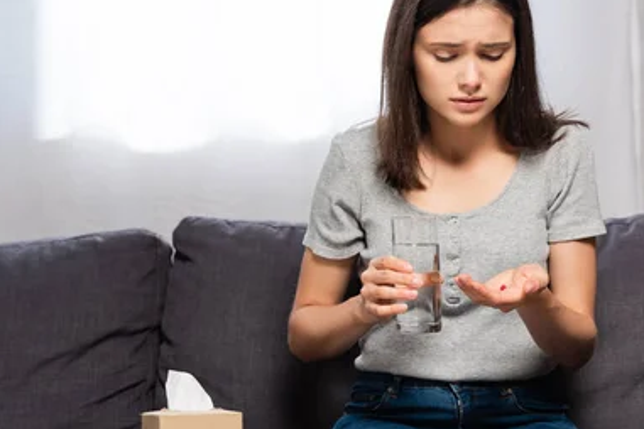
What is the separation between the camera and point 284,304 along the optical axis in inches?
97.0

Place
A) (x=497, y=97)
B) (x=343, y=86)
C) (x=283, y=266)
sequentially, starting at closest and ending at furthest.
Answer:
(x=497, y=97)
(x=283, y=266)
(x=343, y=86)

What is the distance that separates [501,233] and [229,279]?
58cm

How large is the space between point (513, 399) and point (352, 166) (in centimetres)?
43

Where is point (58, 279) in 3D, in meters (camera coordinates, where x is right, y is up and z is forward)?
(-0.46, -0.11, 2.55)

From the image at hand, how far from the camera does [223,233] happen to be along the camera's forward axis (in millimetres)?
2556

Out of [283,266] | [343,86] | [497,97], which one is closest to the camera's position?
[497,97]

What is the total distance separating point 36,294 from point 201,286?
0.96ft

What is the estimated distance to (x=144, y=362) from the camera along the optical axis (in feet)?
8.33

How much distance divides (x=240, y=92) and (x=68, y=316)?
0.69 m

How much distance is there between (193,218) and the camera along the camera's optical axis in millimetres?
2612

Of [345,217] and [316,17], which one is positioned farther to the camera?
[316,17]

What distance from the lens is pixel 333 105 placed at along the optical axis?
294cm

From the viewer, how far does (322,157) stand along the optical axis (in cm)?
296

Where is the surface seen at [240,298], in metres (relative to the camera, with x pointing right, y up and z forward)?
(-0.14, -0.14, 2.49)

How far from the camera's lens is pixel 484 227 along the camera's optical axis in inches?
83.1

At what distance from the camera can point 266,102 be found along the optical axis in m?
2.97

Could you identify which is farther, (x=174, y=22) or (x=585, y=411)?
(x=174, y=22)

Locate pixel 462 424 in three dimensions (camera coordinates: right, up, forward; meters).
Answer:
(0.20, -0.29, 2.04)

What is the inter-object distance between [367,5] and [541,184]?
91 cm

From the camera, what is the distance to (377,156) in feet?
7.23

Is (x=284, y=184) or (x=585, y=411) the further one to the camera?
(x=284, y=184)

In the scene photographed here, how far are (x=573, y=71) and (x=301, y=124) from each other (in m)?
0.56
